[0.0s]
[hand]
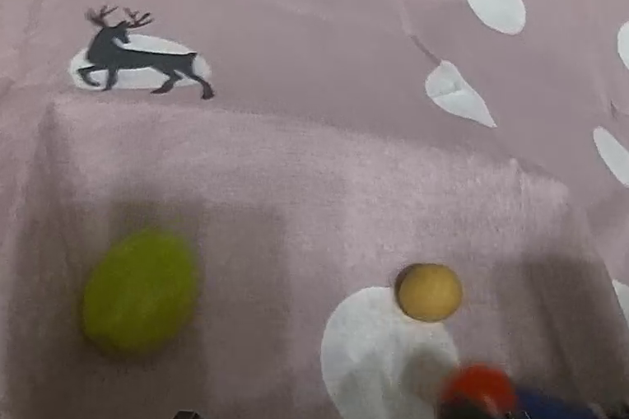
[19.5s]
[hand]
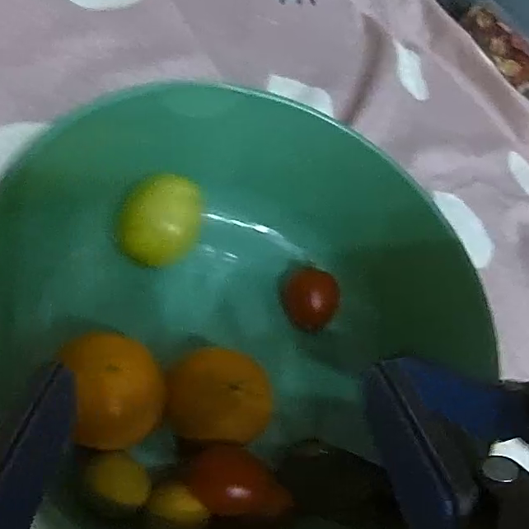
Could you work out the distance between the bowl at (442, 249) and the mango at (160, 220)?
~13.0 cm

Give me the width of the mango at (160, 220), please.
~3.7 cm

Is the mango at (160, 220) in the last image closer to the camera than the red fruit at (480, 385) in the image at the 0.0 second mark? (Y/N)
N

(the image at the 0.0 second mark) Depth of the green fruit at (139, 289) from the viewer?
~14.7 cm

